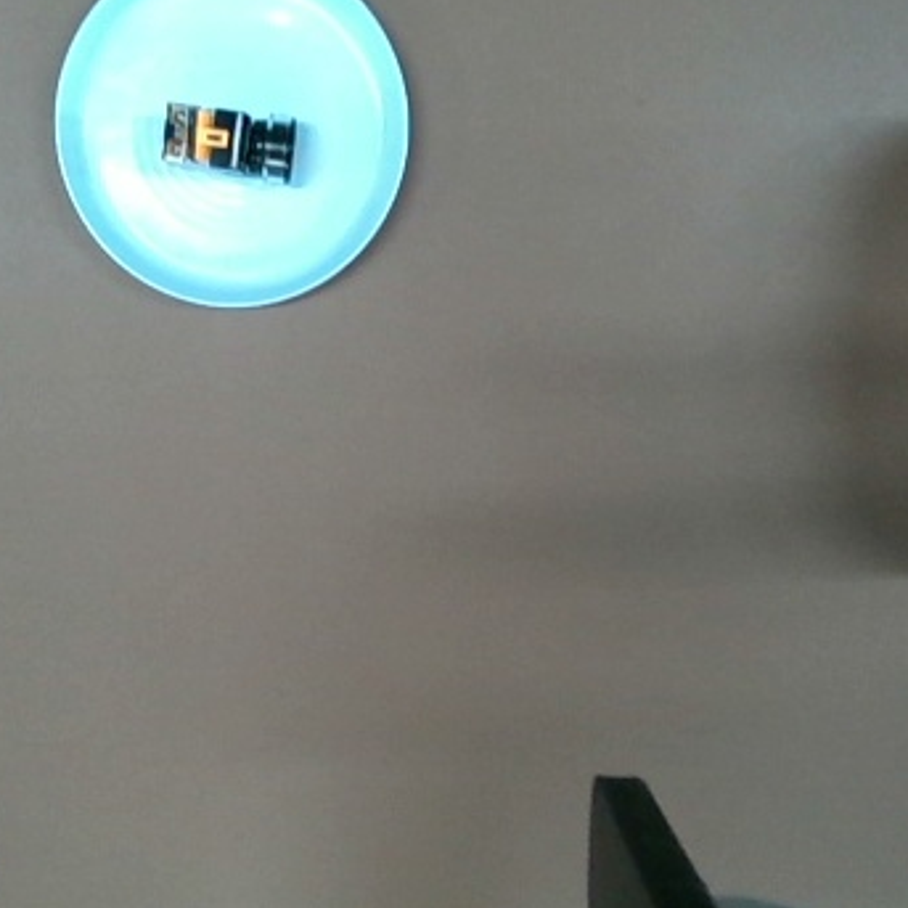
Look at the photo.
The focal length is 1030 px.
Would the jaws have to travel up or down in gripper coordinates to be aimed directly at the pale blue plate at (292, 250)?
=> up
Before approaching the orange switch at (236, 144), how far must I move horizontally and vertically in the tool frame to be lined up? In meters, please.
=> 0.049 m left and 0.183 m up
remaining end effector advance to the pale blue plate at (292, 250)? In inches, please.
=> 16.1 in
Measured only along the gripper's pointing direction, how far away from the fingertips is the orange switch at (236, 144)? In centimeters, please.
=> 37.2 cm
